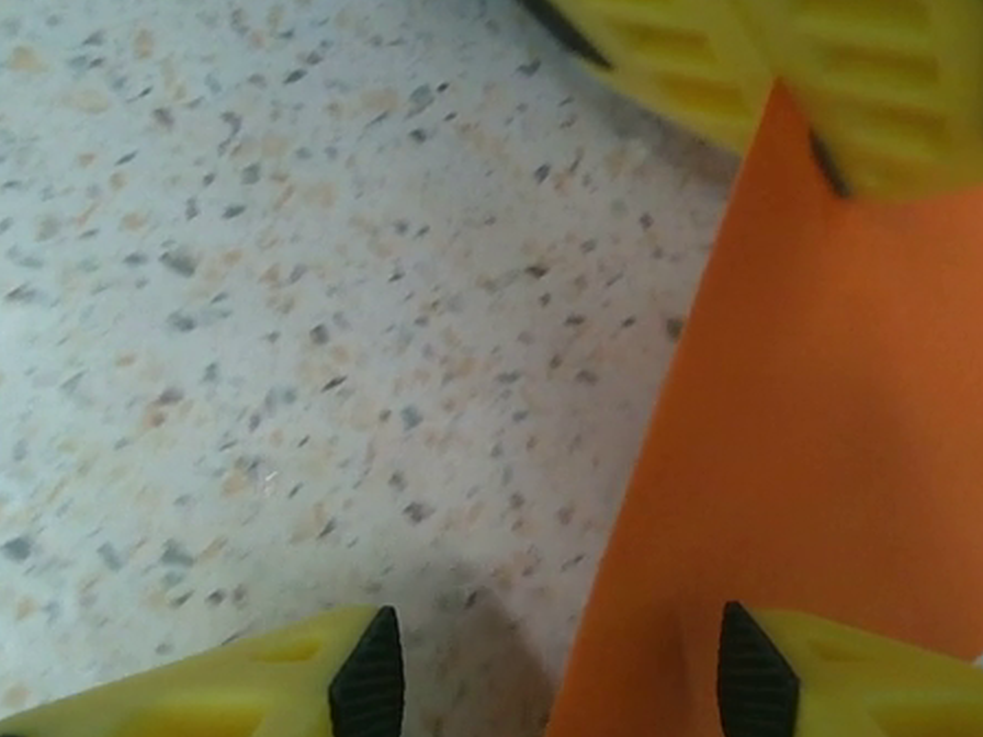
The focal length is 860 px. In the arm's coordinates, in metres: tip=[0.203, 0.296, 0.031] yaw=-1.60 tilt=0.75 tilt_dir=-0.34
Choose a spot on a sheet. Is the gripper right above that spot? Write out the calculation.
Sheet: at (942, 391)
Where the gripper would land: (513, 630)
Error right in the image ~ 0.065 m
Error up in the image ~ 0.034 m
Image right, in the arm's axes = (cos(yaw), sin(yaw)) = (cos(-1.60), sin(-1.60)) = (-0.029, -1.000)
Image up, in the arm's axes = (-sin(yaw), cos(yaw)) = (1.000, -0.029)
Move = error right * image right + error up * image up = 0.065 * (-0.029, -1.000) + 0.034 * (1.000, -0.029) = (0.032, -0.066) m
Goal = tip + move = (0.203, 0.296) + (0.032, -0.066) = (0.235, 0.230) m
Length of the move = sqrt(0.032**2 + (-0.066)**2) = 0.073 m
Lined up (within 0.02 m)? 0.073 >= 0.02, so no
